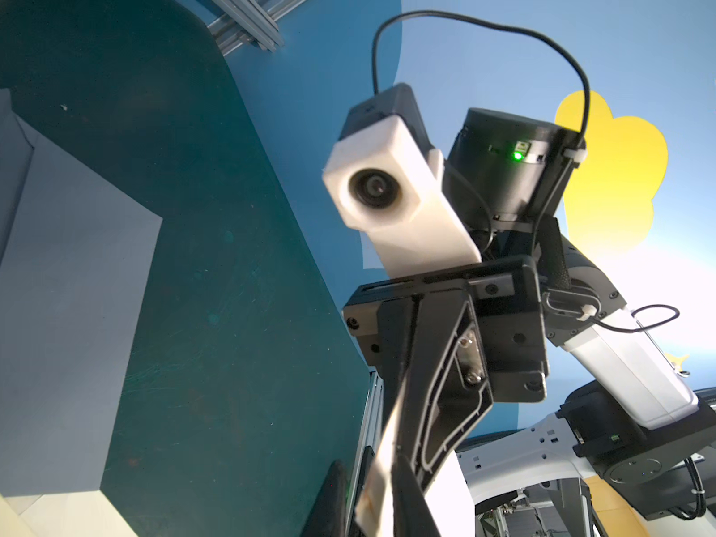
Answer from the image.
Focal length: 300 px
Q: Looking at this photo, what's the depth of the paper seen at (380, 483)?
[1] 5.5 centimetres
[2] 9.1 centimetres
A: 2
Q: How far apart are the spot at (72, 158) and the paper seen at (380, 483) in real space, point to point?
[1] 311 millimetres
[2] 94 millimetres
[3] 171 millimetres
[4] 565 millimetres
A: 1
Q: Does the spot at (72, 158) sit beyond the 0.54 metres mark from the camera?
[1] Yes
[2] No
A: 2
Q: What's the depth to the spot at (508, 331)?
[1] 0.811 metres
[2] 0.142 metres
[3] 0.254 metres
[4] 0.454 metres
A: 2
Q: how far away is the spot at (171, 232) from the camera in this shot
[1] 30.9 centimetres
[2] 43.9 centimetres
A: 1
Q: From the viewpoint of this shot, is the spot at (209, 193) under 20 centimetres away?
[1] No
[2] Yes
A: 1
